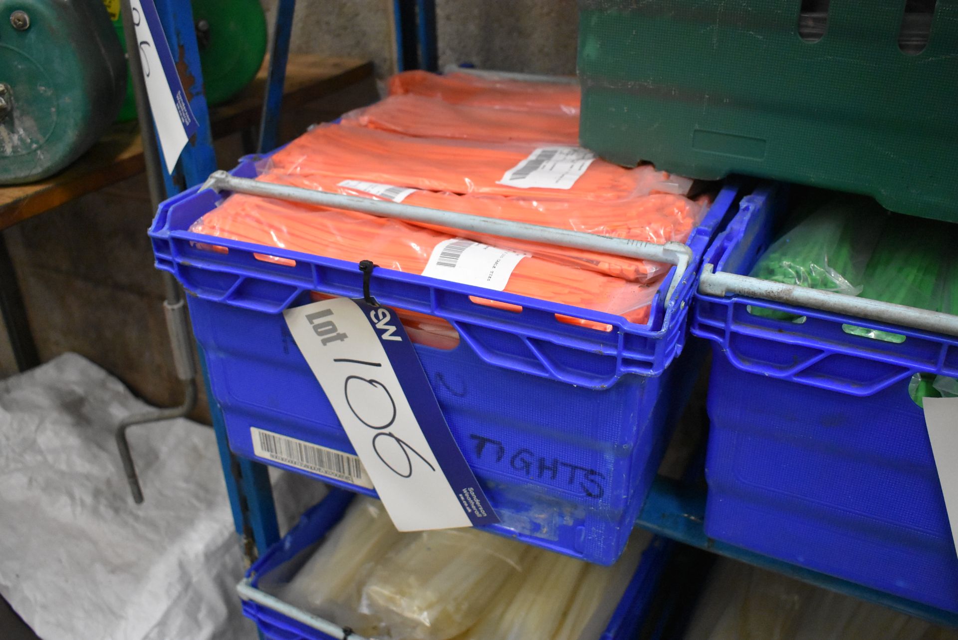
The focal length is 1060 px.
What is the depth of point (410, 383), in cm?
77.6
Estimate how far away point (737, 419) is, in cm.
73.5
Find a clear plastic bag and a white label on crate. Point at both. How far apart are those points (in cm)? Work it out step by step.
Clear plastic bag: pixel (413, 252), depth ≈ 77.5 cm
White label on crate: pixel (388, 413), depth ≈ 79.8 cm
Difference in the image plane ≈ 12.2 cm
Depth difference = 79.8 - 77.5 = 2.3 cm
Total distance = √(difference in the image plane² + depth difference²) = √(12.2² + 2.3²) = 12.4 cm
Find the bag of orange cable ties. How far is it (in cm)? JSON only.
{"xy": [434, 242], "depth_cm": 78.7}
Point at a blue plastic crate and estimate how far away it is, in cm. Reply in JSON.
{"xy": [486, 389], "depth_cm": 75.8}
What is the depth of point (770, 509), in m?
0.764
